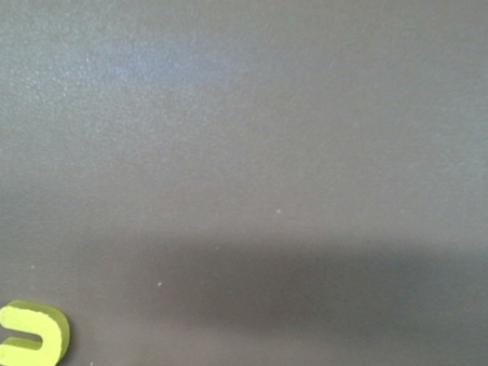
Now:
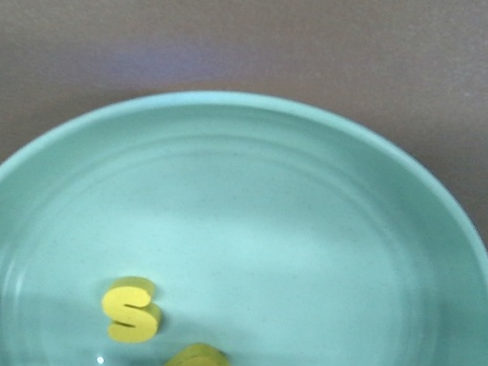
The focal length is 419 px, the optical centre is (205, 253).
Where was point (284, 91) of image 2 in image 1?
out of view
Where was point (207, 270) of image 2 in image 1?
out of view
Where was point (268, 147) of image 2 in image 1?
out of view
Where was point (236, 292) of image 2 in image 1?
out of view
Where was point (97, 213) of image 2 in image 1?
out of view
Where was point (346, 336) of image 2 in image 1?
out of view
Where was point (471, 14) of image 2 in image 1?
out of view
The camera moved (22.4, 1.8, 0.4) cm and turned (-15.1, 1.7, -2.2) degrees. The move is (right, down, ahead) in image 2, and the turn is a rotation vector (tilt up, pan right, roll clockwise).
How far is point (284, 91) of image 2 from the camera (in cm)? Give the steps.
In image 1: out of view, so can't triangulate
Estimated depth ≈ 13.4 cm
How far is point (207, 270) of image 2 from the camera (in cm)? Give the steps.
In image 1: out of view, so can't triangulate
Estimated depth ≈ 15.4 cm
